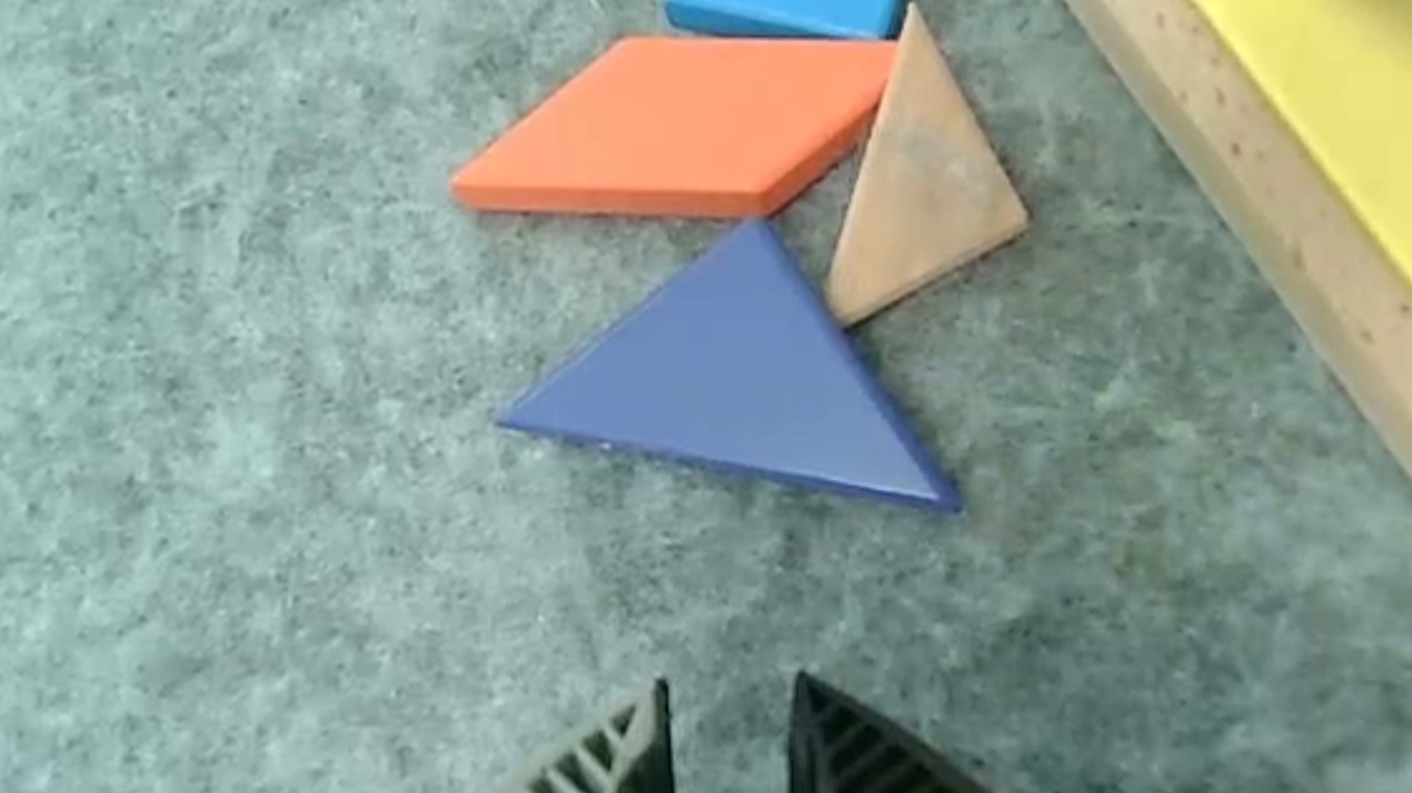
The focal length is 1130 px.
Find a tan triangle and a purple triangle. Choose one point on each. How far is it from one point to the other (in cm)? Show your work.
Tan triangle: at (927, 178), depth ≈ 15.8 cm
Purple triangle: at (727, 378), depth ≈ 15.5 cm
Offset across the image ≈ 4.0 cm
Depth offset = 15.8 - 15.5 = 0.3 cm
Straight-line distance = sqrt(offset across the image^2 + depth offset^2) = sqrt(4.0^2 + 0.3^2) = 4.0 cm
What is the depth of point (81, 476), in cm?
18.1
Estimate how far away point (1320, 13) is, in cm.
15.6
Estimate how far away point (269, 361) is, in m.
0.180
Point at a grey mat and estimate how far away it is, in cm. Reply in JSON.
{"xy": [241, 569], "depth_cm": 17.2}
